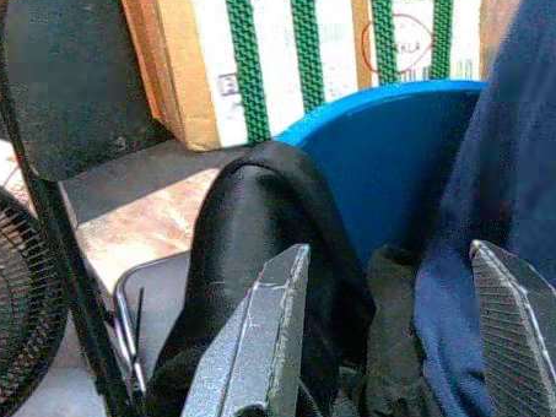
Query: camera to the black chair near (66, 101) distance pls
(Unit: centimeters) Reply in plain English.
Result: The black chair near (66, 101) sits about 37.1 cm away.
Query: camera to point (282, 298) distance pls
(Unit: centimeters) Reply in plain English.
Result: Point (282, 298) sits about 8.6 cm away.
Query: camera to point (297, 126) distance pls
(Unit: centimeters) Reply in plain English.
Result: Point (297, 126) sits about 27.6 cm away.
